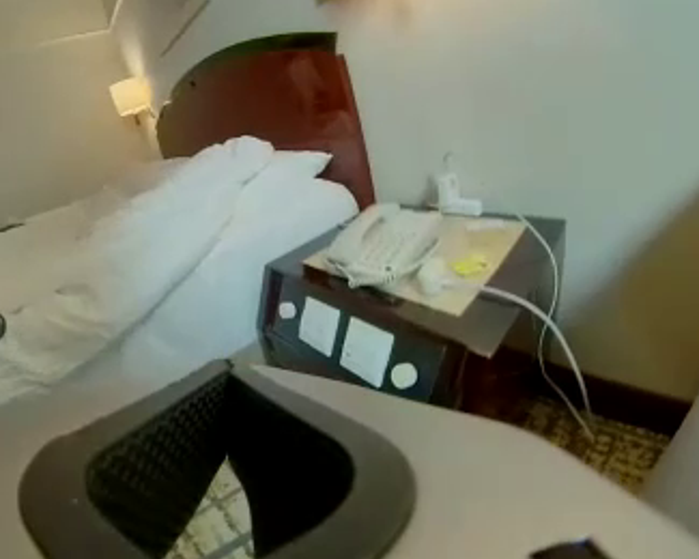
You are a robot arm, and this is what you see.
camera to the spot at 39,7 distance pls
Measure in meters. I'd estimate 1.306 m.
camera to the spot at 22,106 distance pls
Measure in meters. I'd estimate 1.539 m.
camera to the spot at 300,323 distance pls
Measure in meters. I'd estimate 0.680 m.
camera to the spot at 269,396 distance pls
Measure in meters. I'd estimate 0.092 m.
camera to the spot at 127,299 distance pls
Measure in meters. I'd estimate 0.521 m.
